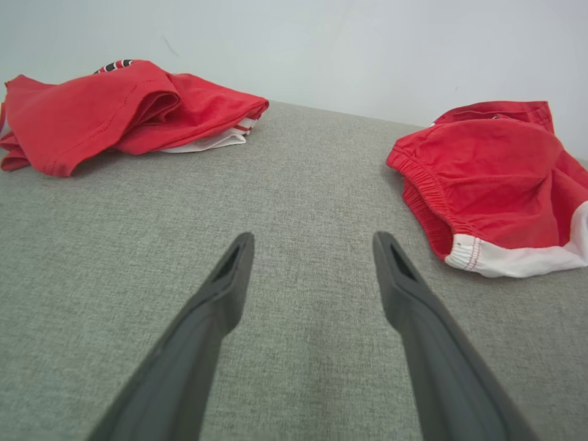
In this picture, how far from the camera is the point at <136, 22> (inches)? 20.2
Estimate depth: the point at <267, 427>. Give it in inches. 5.1
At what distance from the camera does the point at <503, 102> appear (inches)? 11.1
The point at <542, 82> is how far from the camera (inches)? 19.8
